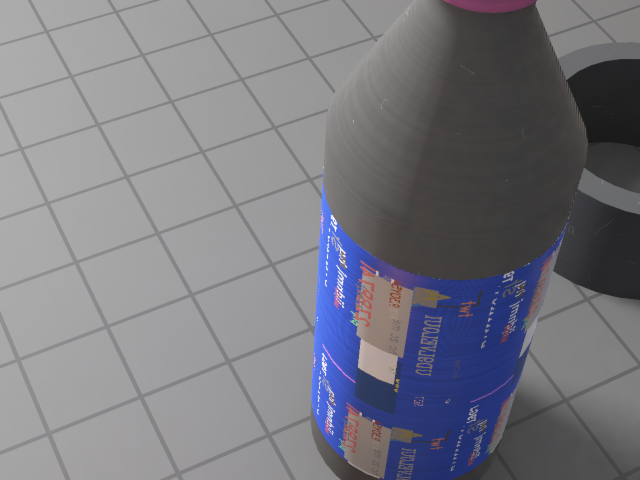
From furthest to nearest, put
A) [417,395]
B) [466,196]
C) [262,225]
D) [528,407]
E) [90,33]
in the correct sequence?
[90,33] → [262,225] → [528,407] → [417,395] → [466,196]

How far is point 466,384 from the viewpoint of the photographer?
33.4 centimetres

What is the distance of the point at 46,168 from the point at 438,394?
0.223 m

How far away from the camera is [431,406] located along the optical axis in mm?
340

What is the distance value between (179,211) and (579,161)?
218 mm

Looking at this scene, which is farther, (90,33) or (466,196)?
(90,33)

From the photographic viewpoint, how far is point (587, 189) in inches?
16.53

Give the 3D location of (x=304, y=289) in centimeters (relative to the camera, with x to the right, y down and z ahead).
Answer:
(-0.6, 1.9, 44.7)

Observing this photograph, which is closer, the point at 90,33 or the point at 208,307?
the point at 208,307

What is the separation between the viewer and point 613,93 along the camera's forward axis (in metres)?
0.482

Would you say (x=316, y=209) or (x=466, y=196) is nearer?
(x=466, y=196)

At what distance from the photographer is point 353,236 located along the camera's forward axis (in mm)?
300

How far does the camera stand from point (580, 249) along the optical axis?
0.439 m

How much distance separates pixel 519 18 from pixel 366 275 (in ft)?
0.269

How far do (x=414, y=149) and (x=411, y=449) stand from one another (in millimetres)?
123

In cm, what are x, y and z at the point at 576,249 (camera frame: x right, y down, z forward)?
(9.8, 0.4, 44.0)

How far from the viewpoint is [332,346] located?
1.133 feet

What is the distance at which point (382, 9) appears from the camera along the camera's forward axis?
55.8cm

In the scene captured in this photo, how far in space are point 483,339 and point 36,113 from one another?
0.265 m

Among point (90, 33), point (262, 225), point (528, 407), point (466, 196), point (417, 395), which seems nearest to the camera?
point (466, 196)

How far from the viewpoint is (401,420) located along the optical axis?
348mm

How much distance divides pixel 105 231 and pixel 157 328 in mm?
53

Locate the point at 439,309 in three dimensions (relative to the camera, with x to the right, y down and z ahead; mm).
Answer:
(32, 18, 304)
